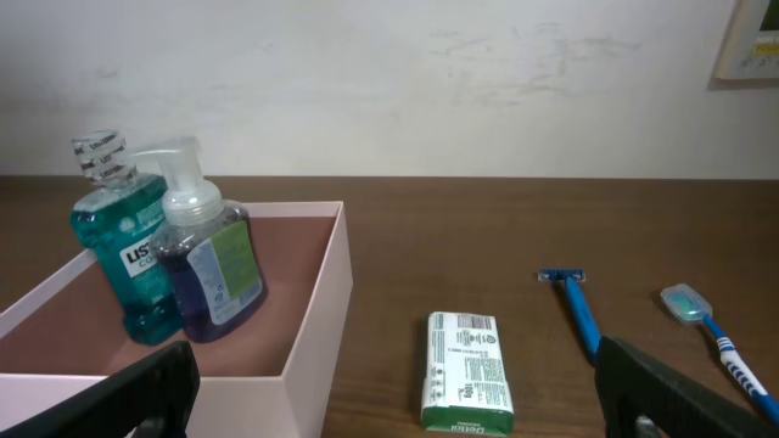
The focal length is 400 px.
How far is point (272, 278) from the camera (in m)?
0.39
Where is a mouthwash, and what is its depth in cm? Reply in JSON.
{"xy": [117, 217], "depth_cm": 28.1}
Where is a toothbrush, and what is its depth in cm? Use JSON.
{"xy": [688, 305], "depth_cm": 32.9}
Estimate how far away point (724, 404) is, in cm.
6.3
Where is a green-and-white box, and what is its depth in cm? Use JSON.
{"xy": [466, 394], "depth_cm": 24.8}
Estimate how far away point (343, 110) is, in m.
0.59
